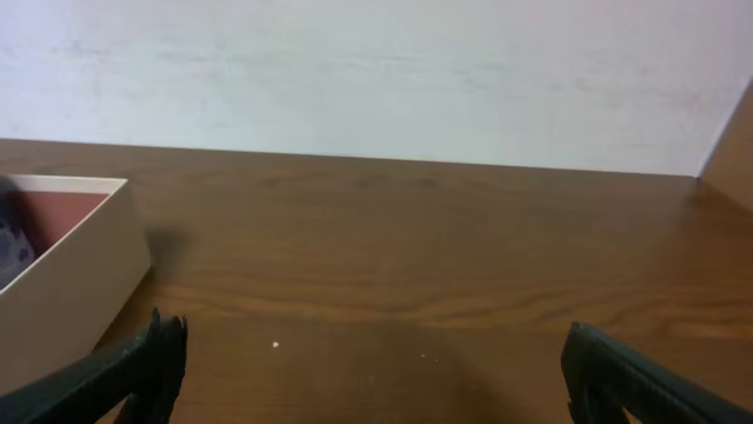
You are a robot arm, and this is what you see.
[INFO] side shift to align with the box at (64, 299) (centimetres; positive means right): -20.3
